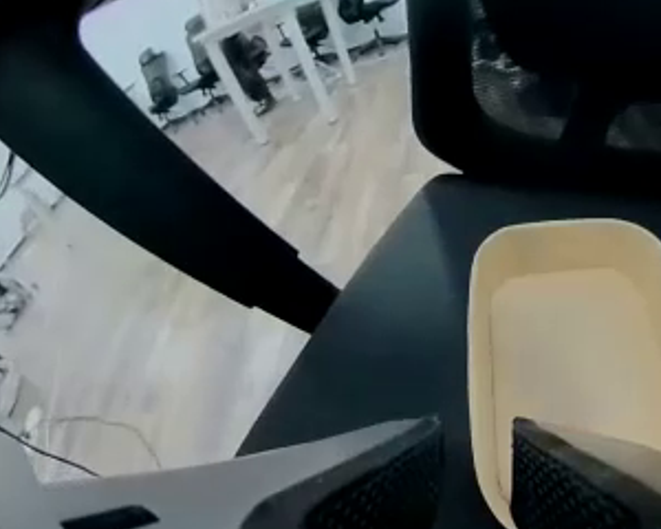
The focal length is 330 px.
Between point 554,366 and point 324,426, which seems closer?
point 554,366

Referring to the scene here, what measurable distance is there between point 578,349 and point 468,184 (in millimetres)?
227

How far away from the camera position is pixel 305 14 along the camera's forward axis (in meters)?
2.740

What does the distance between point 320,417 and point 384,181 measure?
1.262 meters

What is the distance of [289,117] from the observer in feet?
8.241

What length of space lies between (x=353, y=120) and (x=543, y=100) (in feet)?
6.219

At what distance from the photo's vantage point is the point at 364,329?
249 millimetres

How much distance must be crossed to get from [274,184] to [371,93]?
3.336 ft

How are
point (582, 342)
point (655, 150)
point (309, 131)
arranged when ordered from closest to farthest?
point (582, 342), point (655, 150), point (309, 131)

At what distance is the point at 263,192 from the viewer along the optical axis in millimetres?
1809

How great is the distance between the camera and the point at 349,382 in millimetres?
224

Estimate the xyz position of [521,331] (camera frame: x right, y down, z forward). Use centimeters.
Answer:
(10.5, 4.1, 16.5)

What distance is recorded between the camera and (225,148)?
263.2 cm

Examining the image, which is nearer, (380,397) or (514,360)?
(514,360)

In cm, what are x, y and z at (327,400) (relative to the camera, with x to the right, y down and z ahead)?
(-0.6, 8.9, 22.2)

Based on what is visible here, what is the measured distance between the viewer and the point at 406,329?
9.17 inches

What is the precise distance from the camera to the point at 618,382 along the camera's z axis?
118 mm

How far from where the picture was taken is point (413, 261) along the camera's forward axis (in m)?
0.277

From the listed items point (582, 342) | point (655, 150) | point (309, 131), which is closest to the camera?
point (582, 342)

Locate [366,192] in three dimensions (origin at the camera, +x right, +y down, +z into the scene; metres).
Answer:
(0.140, -0.295, 1.378)

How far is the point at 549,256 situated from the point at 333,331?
167mm

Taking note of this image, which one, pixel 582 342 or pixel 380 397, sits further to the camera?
pixel 380 397

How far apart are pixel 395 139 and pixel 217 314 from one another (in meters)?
1.109
